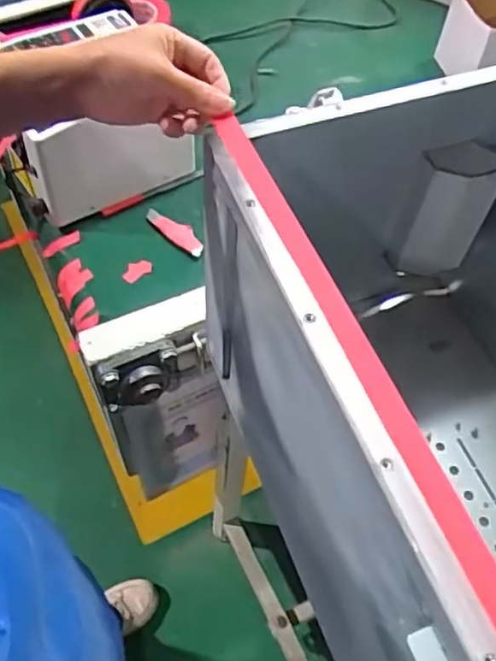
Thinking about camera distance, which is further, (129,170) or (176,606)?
(176,606)

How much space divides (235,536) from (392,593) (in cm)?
88.1

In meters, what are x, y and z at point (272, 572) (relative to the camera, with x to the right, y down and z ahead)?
(0.047, 0.465, 1.224)

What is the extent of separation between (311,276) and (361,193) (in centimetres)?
24.4

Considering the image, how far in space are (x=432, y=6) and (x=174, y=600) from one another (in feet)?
3.95

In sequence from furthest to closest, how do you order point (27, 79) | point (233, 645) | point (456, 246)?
point (233, 645) → point (456, 246) → point (27, 79)

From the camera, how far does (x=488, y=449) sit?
2.182 ft

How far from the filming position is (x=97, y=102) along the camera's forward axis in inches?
15.92

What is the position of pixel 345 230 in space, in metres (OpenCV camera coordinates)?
(0.102, -0.105, 0.658)

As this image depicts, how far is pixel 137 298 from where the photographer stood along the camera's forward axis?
736mm

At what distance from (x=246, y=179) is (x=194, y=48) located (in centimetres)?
10.2

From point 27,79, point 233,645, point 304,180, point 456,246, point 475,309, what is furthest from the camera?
point 233,645

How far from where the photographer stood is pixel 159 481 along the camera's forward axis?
3.181 feet

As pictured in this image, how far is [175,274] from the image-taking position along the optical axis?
75.7 centimetres

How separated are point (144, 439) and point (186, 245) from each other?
0.880 ft

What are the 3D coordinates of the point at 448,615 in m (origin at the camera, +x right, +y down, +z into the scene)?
(0.092, 0.130, 0.293)

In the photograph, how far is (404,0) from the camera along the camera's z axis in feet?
3.56

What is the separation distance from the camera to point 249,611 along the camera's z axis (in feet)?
4.08

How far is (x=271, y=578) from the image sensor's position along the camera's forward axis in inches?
47.91

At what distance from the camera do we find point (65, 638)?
429 millimetres

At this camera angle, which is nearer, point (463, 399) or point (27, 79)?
point (27, 79)

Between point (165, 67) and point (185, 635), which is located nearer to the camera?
point (165, 67)

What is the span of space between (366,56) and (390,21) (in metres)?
0.07
